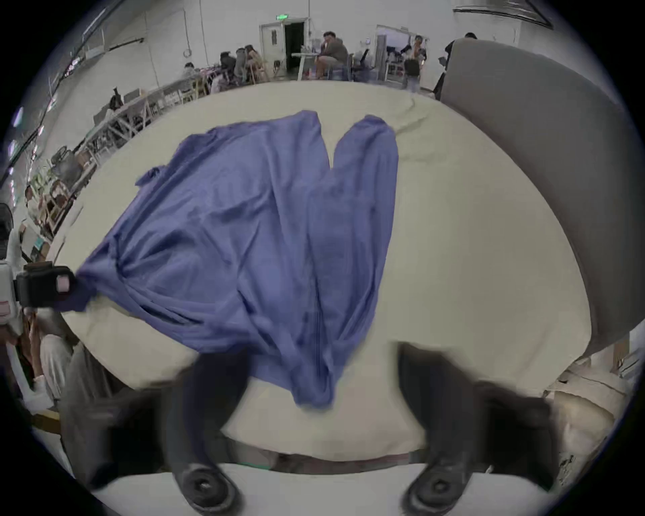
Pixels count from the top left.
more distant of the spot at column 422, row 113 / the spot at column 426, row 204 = spot at column 422, row 113
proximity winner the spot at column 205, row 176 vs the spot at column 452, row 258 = spot at column 452, row 258
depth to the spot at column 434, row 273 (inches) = 7.1
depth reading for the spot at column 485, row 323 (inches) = 6.0
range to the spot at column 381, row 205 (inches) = 9.1
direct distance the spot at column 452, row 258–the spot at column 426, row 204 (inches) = 3.5
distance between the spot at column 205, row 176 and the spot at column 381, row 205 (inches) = 10.8
